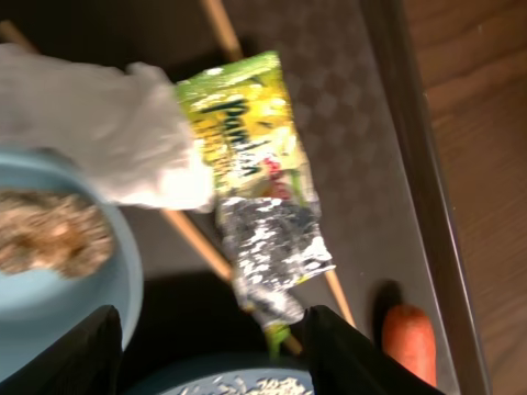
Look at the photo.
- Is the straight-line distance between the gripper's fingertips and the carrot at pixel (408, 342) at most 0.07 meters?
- No
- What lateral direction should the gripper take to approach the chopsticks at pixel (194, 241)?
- Left
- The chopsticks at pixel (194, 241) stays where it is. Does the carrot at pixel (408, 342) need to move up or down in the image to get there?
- Up
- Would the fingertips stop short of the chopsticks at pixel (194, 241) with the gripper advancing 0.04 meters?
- Yes
